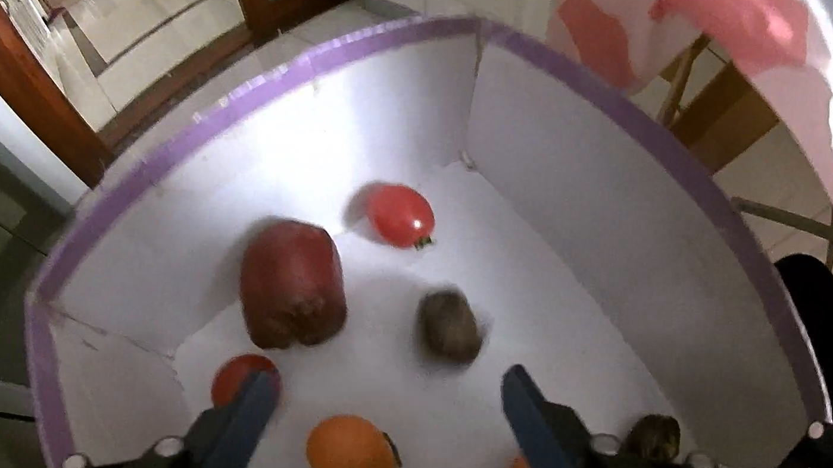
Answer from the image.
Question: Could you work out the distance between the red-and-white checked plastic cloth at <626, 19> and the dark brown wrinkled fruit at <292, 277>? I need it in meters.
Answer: approx 0.169 meters

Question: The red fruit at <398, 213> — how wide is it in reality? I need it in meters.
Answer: Around 0.036 meters across.

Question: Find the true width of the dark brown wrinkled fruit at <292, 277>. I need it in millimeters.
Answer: The dark brown wrinkled fruit at <292, 277>: about 48 millimeters.

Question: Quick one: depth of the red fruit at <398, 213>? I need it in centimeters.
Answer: 18.8 centimeters or so.

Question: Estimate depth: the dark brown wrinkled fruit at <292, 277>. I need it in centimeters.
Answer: The depth is 15.3 centimeters.

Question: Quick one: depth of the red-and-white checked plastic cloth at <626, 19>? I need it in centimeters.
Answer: The red-and-white checked plastic cloth at <626, 19> sits about 8.3 centimeters away.

